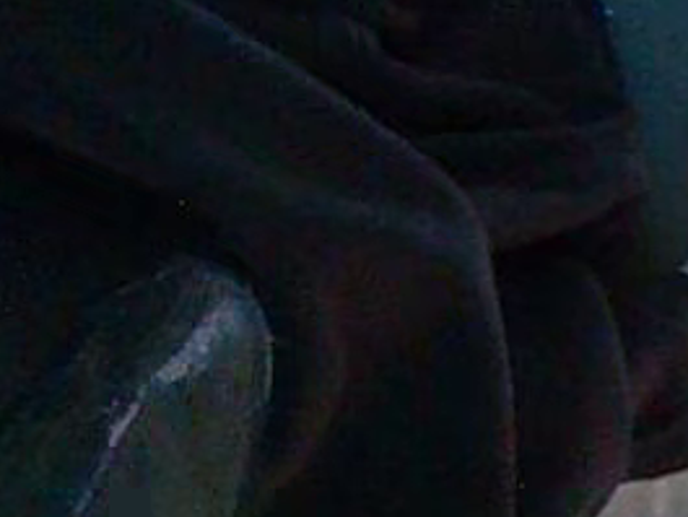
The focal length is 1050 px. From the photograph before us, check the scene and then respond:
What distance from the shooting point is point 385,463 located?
0.550 ft

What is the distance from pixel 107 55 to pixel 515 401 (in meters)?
0.087

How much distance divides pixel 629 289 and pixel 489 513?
72 mm

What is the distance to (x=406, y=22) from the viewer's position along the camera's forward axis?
228mm

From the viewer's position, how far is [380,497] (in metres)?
0.168

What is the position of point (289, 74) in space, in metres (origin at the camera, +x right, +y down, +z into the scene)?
(-0.008, -0.029, 0.170)

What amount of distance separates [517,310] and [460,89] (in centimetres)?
5.4

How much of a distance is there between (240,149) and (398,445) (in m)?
0.053

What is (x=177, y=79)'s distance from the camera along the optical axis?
0.159m

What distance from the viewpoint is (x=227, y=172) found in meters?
0.157

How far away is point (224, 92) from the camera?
6.36 inches

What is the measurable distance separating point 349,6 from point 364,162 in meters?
0.057

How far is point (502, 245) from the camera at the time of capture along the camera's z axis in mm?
201

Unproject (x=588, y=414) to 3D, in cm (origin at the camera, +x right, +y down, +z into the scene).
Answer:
(4.6, 3.0, 19.1)

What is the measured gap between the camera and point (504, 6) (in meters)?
0.256

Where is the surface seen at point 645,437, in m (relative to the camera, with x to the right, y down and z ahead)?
(0.066, 0.040, 0.221)

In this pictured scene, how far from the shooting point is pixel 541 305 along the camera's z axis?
19.7 centimetres

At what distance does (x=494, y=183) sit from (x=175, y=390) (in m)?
0.135
